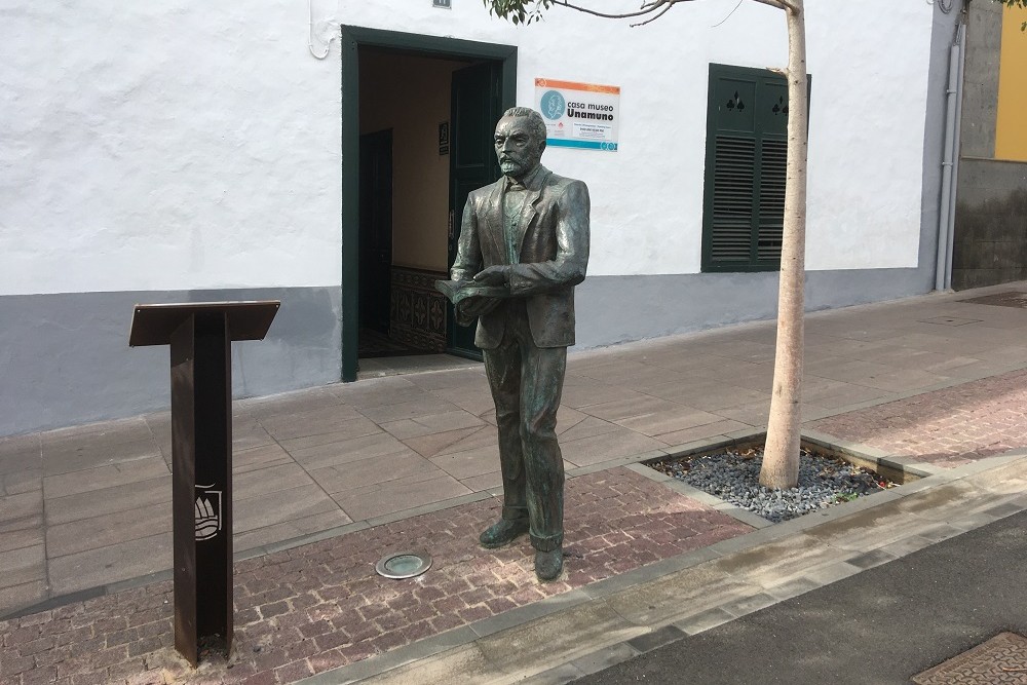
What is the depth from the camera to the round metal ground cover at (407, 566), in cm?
439.5
